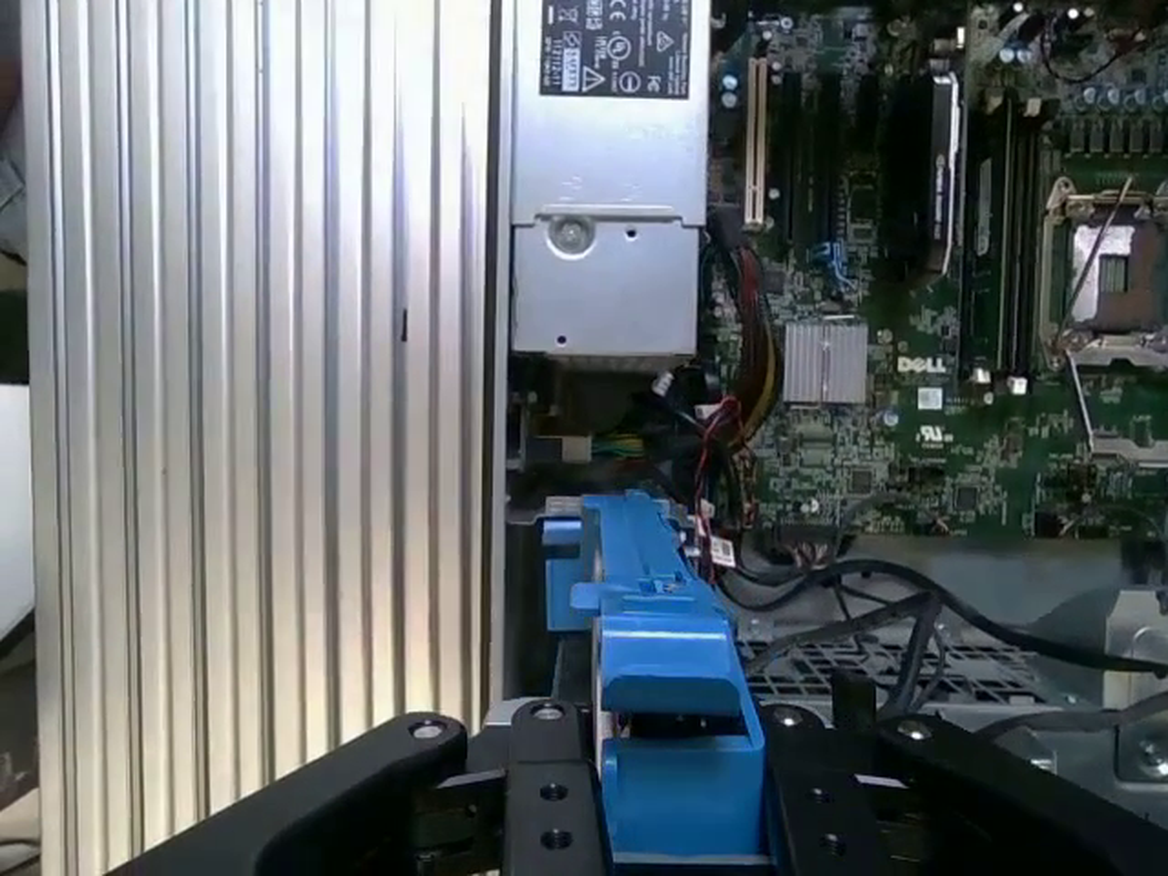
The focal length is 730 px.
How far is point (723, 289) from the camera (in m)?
0.388
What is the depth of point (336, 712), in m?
0.440
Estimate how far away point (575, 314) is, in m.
0.250
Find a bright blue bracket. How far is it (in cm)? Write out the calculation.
Pixel: (683, 798)
Opposite edges: (600, 693), (737, 659)
Apparent size = sqrt((737 - 600)^2 + (693 - 659)^2) = 141 px
Real size ≈ 2.0 cm
Depth = focal length * real size / apparent size = 730 * 2.0 / 141 = 10.4 cm
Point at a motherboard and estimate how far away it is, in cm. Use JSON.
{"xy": [942, 183], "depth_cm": 32.0}
